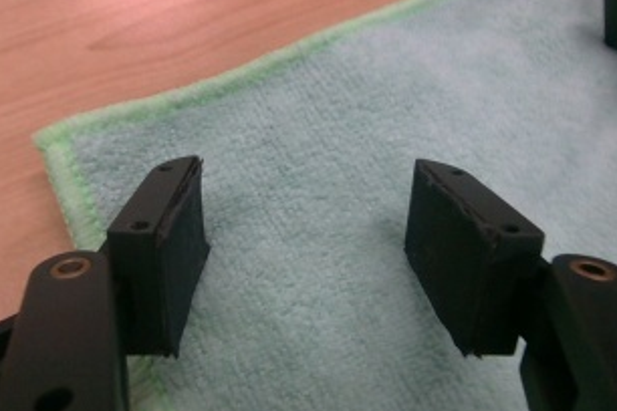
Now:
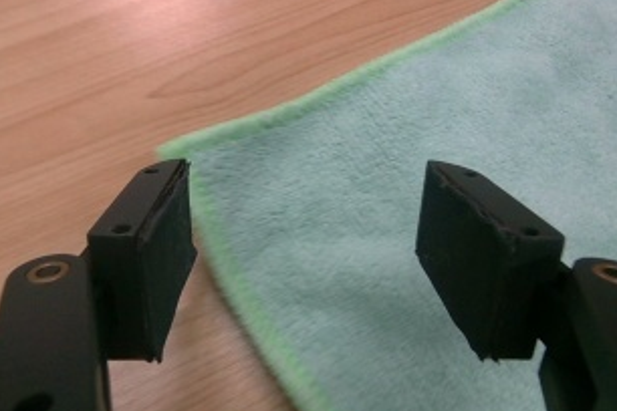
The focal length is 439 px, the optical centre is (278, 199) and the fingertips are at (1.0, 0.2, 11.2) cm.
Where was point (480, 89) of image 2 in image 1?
[450, 70]
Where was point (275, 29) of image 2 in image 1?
out of view
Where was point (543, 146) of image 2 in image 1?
[516, 136]
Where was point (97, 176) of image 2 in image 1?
[22, 137]
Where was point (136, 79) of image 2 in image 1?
[75, 28]
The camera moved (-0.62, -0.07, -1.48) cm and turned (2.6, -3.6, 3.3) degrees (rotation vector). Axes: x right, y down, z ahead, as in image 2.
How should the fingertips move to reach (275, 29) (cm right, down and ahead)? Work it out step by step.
Same point in image 1: out of view, so can't triangulate
Depth by eye ≈ 17.1 cm
Right of the camera = (x - centre x) * depth / focal length = (275 - 278) * 17.1 / 439 = -0.1 cm
Down from the camera = (y - centre y) * depth / focal length = (29 - 199) * 17.1 / 439 = -6.6 cm
From the fingertips = (right, down, depth) - fingertips = (-0.1, -6.6, 17.1) - (1.0, 0.2, 11.2) = (-1.1, -6.8, 5.9) cm
Between the fingers? no
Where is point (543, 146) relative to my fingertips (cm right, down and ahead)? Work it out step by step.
Same point in image 1: (516, 136)
Lens distortion: small, but there's too little parallax to triangulate reliably
Depth by eye ≈ 15.2 cm
Right of the camera = (x - centre x) * depth / focal length = (543 - 278) * 15.2 / 439 = 9.2 cm
Down from the camera = (y - centre y) * depth / focal length = (146 - 199) * 15.2 / 439 = -1.8 cm
From the fingertips = (right, down, depth) - fingertips = (9.2, -1.8, 15.2) - (1.0, 0.2, 11.2) = (8.2, -2.0, 4.0) cm
Between the fingers? no
